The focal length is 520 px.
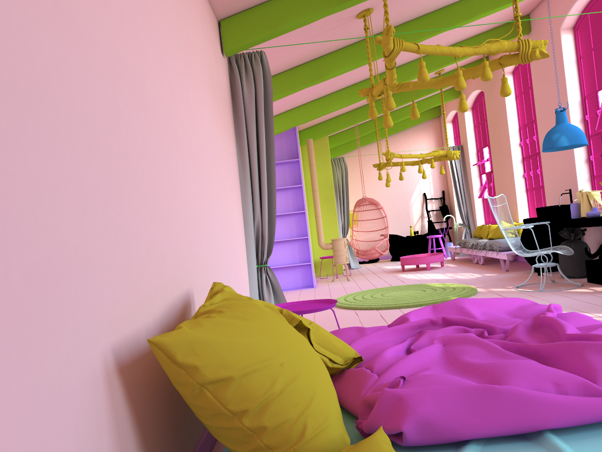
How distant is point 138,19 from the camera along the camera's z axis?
2.21 m

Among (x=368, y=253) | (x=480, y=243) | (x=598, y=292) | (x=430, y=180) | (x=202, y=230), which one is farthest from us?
(x=430, y=180)

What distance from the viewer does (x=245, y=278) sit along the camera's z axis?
176 inches

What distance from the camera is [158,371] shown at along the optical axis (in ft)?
6.41

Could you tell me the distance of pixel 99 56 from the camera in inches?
67.7

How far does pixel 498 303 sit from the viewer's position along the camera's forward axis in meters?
3.26

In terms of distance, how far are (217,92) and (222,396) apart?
299 centimetres

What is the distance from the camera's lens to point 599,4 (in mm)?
6893

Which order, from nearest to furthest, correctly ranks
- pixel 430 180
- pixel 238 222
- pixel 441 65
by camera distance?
pixel 238 222
pixel 441 65
pixel 430 180

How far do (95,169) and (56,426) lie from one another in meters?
0.75

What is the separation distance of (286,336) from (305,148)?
993cm

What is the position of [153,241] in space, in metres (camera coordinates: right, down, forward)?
(-0.59, 0.04, 2.06)

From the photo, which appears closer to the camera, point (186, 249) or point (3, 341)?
point (3, 341)

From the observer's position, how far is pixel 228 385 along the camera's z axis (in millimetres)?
1594

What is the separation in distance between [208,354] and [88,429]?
1.27ft

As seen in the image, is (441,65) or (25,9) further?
(441,65)

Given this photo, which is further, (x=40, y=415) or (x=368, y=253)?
(x=368, y=253)

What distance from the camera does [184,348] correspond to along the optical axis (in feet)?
5.13

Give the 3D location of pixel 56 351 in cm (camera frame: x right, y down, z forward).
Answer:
(-58, 28, 124)

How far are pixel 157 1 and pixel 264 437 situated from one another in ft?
6.84

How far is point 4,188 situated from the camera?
1.11 meters

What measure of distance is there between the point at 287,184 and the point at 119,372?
814 cm

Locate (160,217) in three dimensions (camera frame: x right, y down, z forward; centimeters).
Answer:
(-59, -6, 220)
